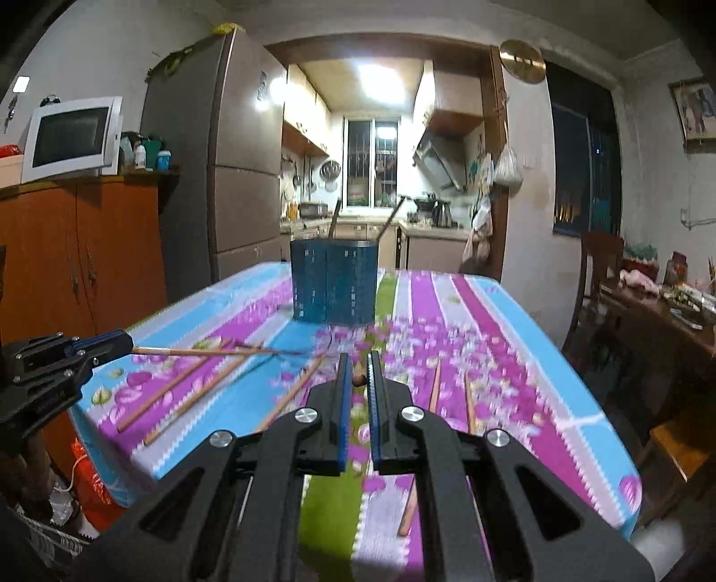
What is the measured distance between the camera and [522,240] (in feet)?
4.74

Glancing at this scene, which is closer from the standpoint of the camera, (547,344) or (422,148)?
(547,344)

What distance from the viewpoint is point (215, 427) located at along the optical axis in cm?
22.5

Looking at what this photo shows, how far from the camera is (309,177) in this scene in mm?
3487

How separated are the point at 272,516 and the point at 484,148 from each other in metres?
2.12

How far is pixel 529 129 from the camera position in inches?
48.20

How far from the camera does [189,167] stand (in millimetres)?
887

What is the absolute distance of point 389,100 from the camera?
108.83 inches

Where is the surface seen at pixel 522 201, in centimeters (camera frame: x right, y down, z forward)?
(97.2, -56.7, 137.5)

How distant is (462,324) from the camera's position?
0.48 metres

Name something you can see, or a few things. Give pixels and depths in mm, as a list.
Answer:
- floral counter (515,340): 413 mm

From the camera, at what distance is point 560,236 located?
1.41 m

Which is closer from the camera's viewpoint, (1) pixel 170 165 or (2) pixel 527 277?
(1) pixel 170 165

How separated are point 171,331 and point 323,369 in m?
0.30

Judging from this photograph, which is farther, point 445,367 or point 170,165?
point 170,165

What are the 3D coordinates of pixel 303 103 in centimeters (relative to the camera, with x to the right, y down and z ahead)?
(-55.3, -187.1, 214.6)

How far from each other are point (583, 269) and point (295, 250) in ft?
6.27

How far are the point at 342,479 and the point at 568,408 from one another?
10.73 inches
